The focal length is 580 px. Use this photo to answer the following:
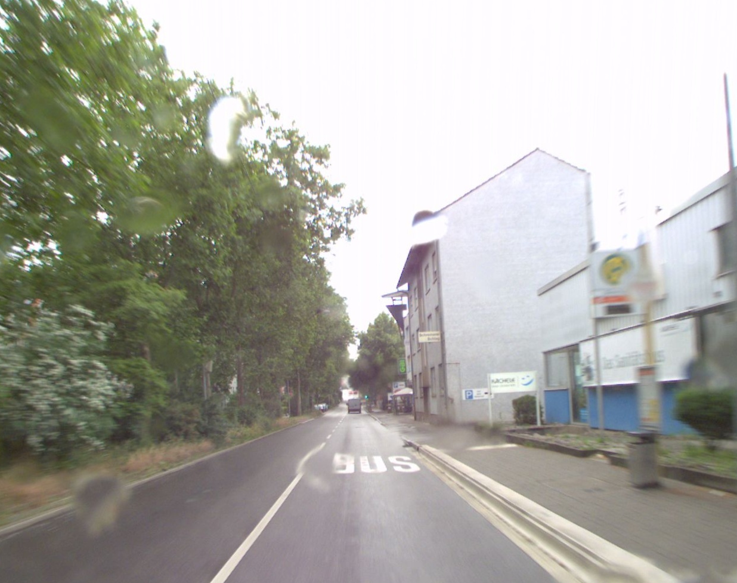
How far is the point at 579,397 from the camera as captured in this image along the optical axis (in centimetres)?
2138

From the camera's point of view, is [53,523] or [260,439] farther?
[260,439]

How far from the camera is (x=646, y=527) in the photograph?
5421 mm

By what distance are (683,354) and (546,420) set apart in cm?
987

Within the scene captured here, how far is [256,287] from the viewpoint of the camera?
91.8ft

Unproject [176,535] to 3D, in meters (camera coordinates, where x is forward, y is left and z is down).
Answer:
(6.55, 2.35, 2.91)

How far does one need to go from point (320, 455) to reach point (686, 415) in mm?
10470

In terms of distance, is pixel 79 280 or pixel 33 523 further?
pixel 79 280

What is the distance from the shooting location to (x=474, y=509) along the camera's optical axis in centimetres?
775

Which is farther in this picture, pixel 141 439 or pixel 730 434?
pixel 141 439

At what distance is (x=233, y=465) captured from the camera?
1472 centimetres

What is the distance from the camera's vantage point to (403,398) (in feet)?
219

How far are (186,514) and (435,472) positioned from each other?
594cm

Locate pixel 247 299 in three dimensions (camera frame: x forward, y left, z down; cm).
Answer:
(2518, 529, 47)

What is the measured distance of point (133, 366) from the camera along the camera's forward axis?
14.2 m

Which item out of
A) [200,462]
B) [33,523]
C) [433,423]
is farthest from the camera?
[433,423]

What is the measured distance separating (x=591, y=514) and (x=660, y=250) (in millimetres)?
7829

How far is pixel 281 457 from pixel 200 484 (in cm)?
561

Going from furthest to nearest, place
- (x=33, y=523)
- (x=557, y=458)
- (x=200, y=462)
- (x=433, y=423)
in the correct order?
(x=433, y=423)
(x=200, y=462)
(x=557, y=458)
(x=33, y=523)

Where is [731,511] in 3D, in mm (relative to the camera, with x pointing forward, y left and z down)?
(5854, -3785, 2263)

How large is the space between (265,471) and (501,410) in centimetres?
1692

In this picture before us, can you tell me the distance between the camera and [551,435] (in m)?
15.7

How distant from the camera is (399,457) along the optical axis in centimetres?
1532
